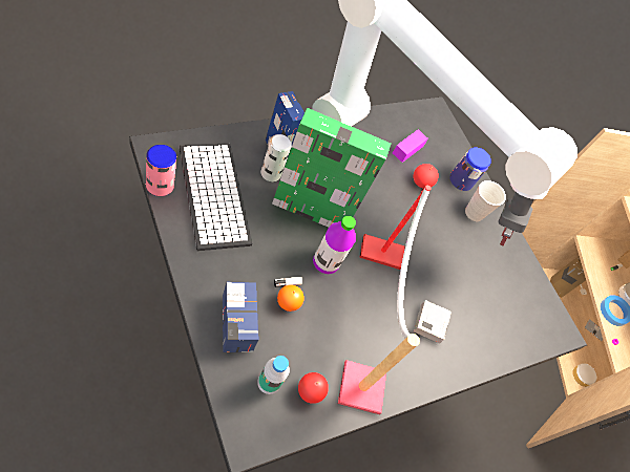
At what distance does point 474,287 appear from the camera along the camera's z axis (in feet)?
5.059

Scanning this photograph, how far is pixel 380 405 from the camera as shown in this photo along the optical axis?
1303mm

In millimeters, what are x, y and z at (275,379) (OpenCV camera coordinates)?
(-78, 284, 1191)

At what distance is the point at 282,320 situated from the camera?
1.363m

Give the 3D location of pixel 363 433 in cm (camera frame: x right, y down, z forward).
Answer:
(16.3, 66.4, 201.3)

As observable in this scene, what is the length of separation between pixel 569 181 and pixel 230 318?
1.341 meters

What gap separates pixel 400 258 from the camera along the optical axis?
1512mm

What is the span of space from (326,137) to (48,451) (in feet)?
4.106

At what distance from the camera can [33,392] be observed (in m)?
1.823

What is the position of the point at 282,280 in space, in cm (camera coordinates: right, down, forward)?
(-7.4, 10.3, 139.4)

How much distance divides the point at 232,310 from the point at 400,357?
367 millimetres

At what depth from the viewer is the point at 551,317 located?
1557mm

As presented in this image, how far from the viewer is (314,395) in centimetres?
124.0

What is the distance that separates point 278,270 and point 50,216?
43.57 inches

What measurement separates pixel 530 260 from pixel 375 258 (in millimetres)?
461

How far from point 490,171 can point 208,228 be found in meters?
1.760

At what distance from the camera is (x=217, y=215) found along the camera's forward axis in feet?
4.735

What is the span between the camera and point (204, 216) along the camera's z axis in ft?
4.699
